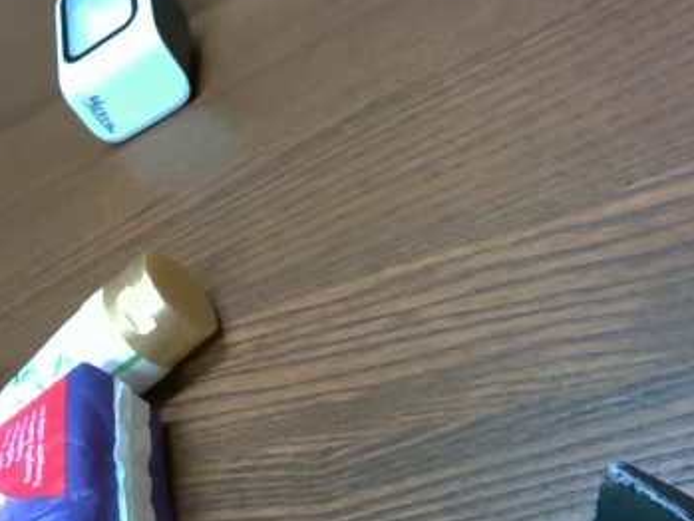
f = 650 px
Work out how far point [693, 263] is from the camera's viewpoint. I need it in inches. Leave out the unit.
Answer:
8.3
depth check: point [333, 6] vs point [521, 450], which is farther
Answer:
point [333, 6]
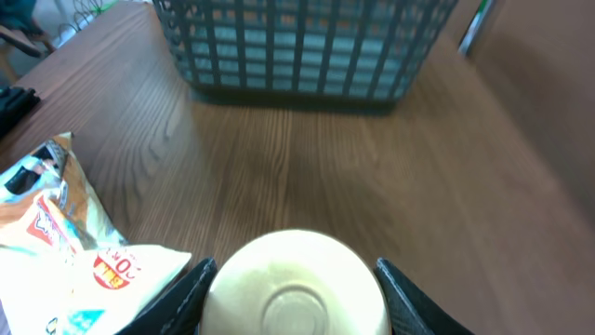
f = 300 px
Work out how far point [445, 51] is from the camera's viewpoint. I need it in inches. Leave out the unit.
Answer:
27.3
depth check: point [395, 97] vs point [73, 174], which is farther
Answer:
point [395, 97]
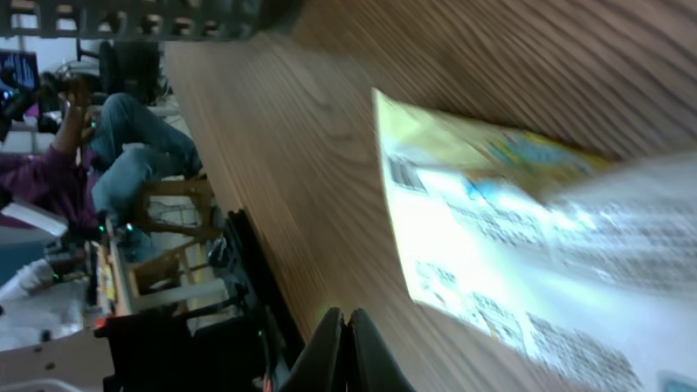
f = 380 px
Work out how far point [442, 269] is from the camera's viewpoint. I need it in inches. Leave out the unit.
Answer:
9.0
depth check: point [229, 245] vs point [338, 19], which is farther
Answer:
point [229, 245]
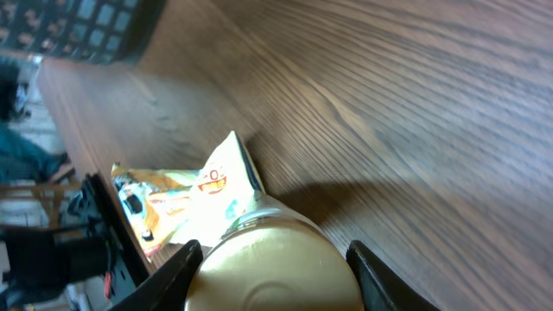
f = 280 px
Work out how far point [518, 211] is from the camera's viewpoint. I need it in inches. Leave out the unit.
Answer:
7.6
depth check: point [510, 92] vs point [397, 19], which is farther
Answer:
point [397, 19]
